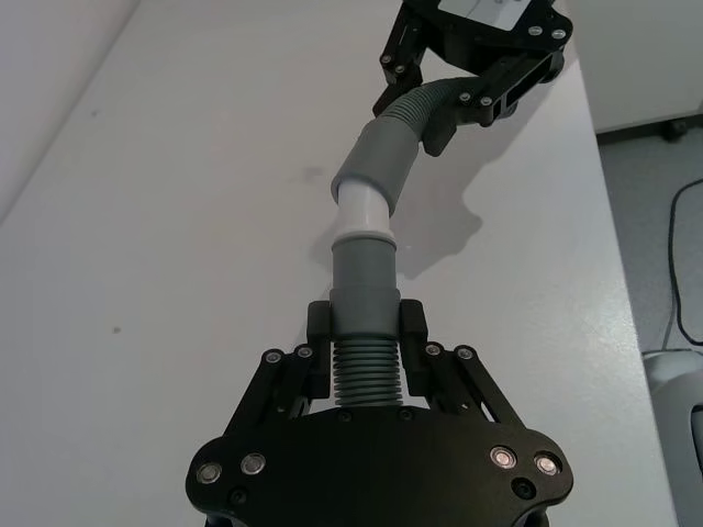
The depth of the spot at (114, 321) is 30.5 cm.
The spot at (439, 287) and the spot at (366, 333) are 12.1 cm apart.
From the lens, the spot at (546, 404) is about 22.5 cm away.
